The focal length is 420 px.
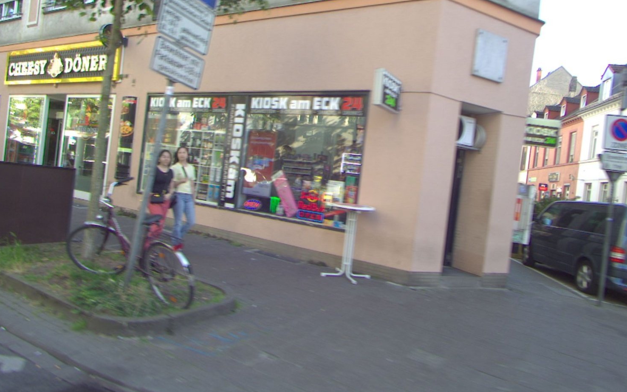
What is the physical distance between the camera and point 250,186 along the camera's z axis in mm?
8271

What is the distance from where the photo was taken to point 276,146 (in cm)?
799

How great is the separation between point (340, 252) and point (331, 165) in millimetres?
6281

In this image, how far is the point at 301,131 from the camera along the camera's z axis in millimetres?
12972

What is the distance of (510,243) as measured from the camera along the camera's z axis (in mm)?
7254

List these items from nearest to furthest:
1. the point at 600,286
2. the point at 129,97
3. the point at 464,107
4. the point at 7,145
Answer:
1. the point at 464,107
2. the point at 600,286
3. the point at 129,97
4. the point at 7,145

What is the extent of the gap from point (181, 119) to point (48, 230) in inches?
153

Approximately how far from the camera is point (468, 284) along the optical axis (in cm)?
691

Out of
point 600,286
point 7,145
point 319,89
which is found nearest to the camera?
point 319,89

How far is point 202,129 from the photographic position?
9.00 m

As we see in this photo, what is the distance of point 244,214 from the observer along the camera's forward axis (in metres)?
8.23

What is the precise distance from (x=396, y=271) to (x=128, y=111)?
294 inches

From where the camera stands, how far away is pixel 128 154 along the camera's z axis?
1018 centimetres

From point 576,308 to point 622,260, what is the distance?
1945 millimetres

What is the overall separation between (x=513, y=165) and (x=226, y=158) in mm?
5374

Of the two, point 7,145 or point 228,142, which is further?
point 7,145

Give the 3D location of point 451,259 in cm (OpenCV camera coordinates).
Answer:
(258, 115, 778)

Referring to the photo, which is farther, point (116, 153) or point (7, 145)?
point (7, 145)

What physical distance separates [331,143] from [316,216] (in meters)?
5.96

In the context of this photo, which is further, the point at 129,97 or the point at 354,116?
the point at 129,97

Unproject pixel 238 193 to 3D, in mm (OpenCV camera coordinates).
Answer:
(-1482, -54, 8335)

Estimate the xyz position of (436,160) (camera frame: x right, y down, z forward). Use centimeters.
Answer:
(191, -53, 645)

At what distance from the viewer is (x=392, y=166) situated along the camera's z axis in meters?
6.62
